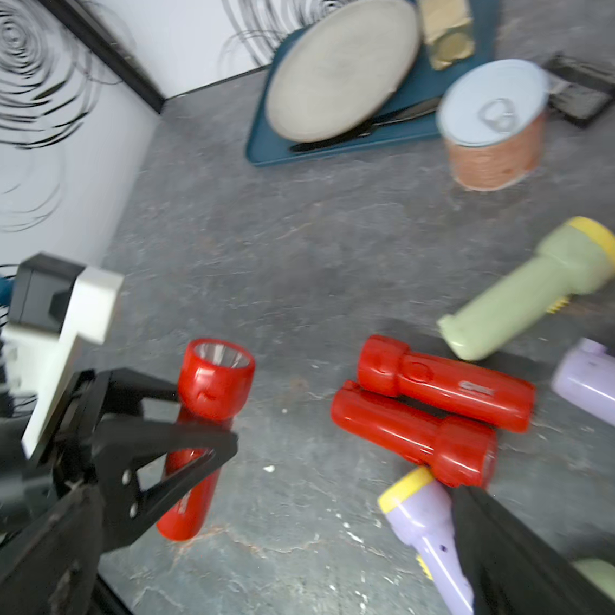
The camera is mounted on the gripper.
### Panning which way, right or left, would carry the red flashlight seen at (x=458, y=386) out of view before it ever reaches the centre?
Left

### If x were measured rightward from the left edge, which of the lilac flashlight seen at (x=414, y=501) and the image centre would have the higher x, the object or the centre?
The object

